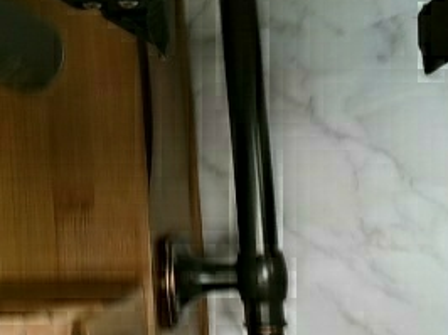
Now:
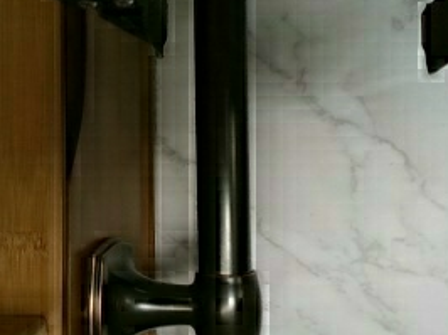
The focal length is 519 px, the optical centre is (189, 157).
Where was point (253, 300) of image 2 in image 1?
[281, 270]
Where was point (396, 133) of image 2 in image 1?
[386, 143]
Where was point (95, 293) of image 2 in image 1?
[169, 268]
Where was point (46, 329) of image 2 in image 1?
[142, 291]
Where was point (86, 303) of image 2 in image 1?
[164, 274]
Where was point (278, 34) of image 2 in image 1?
[289, 71]
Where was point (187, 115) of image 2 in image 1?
[222, 138]
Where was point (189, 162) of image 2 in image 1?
[226, 175]
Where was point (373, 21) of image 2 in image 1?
[362, 56]
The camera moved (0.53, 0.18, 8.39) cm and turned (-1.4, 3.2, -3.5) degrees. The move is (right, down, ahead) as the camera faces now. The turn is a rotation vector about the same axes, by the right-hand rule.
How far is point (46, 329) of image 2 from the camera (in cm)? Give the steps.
Same point in image 1: (142, 291)
Lens distortion: small
Corrected for the turn = (142, 291) rotated by (1.4, -3.2, 3.5) degrees = (105, 274)
Shift in x = 105 - 46 = 59 px
Pixels from centre = 105 - 189 = -84 px
Depth = (focal length × move right - pixels from centre × move ahead) / shift = (519 × 0.53 - (-84) × 8.39) / 59 = (275.07 - (-704.76)) / 59 = 979.83 / 59 = 16.6 cm
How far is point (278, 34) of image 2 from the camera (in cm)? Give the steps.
Same point in image 1: (289, 71)
Lens distortion: small
Corrected for the turn = (289, 71) rotated by (1.4, -3.2, 3.5) degrees = (265, 64)
Shift in y = 64 - 34 = 30 px
Pixels from centre = 64 - 157 = -93 px
Depth = (focal length × move down - pixels from centre × move ahead) / shift = (519 × 0.18 - (-93) × 8.39) / 30 = (93.42 - (-780.27)) / 30 = 873.69 / 30 = 29.1 cm
